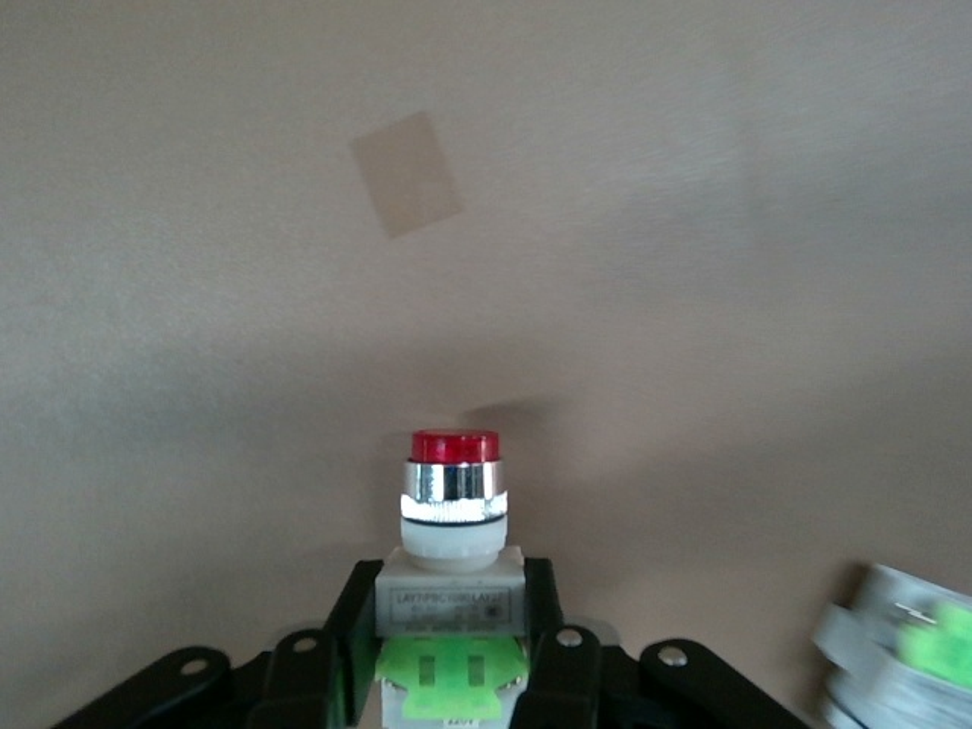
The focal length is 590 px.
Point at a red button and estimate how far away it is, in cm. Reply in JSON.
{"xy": [433, 447], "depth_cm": 15.2}
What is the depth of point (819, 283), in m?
0.17
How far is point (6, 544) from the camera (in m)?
0.18
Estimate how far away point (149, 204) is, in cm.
16.5
